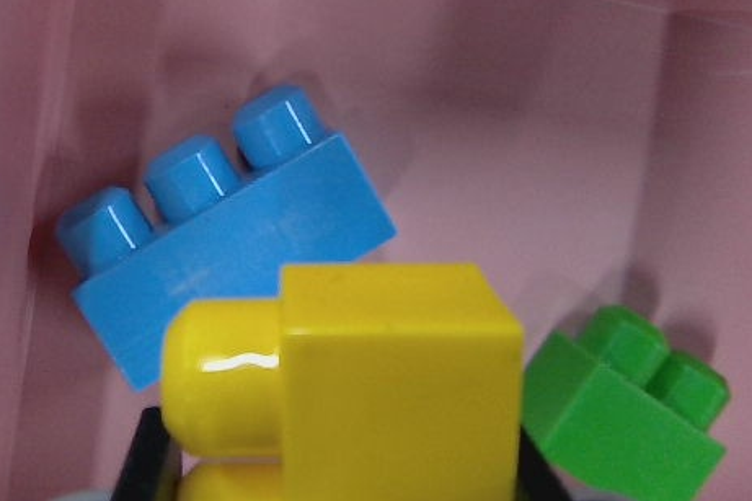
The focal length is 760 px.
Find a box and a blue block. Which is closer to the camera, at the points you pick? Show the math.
Box: pixel (539, 25), depth ≈ 27.3 cm
Blue block: pixel (307, 204), depth ≈ 23.4 cm
Comparison: 23.4 < 27.3
Answer: blue block
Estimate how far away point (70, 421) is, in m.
0.276
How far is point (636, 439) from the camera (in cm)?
26.5
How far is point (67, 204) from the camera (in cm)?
25.7
